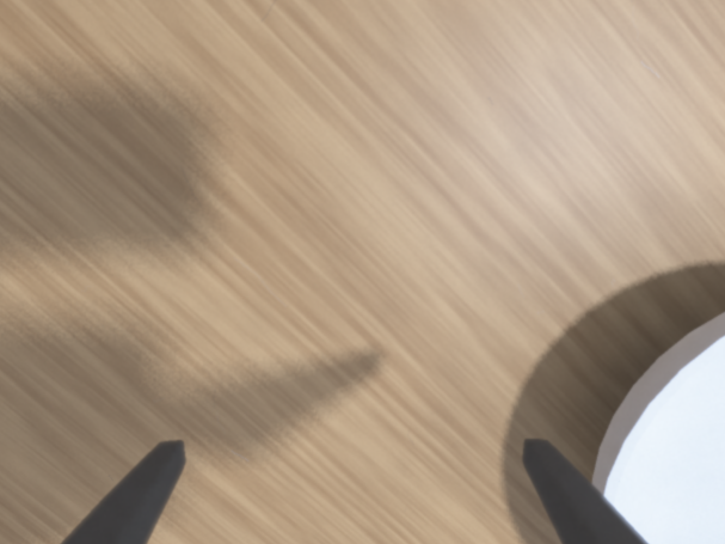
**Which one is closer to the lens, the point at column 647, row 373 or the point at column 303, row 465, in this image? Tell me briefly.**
The point at column 647, row 373, it seems.

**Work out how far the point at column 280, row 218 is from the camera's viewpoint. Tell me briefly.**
About 14.9 centimetres.

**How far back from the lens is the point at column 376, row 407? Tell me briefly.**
It's 16.3 centimetres away.

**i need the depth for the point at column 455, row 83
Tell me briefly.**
Approximately 14.1 centimetres.

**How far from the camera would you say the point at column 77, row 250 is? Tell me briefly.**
Looks like 15.1 centimetres.

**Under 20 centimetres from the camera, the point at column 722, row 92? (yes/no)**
yes

